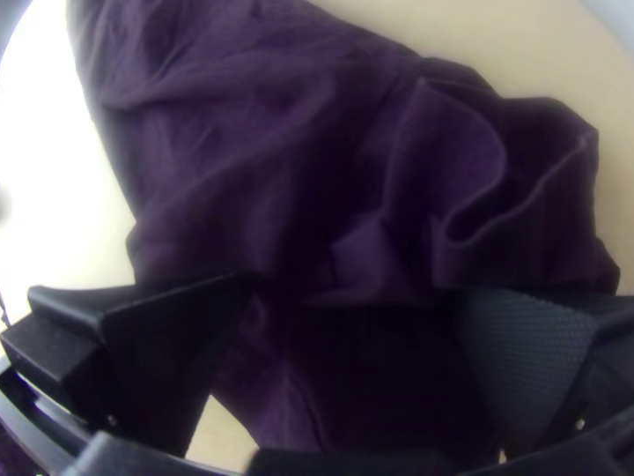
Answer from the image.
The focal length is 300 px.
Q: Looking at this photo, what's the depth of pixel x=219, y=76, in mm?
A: Close to 150 mm.
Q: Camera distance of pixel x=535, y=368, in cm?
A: Pixel x=535, y=368 sits about 5.1 cm away.
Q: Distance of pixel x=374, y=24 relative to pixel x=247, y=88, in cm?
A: The distance is about 9.4 cm.
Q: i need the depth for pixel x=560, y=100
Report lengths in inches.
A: The depth is 5.2 in.
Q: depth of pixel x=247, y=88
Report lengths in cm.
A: It's about 14.5 cm away.
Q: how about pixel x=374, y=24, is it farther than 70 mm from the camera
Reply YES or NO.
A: YES.
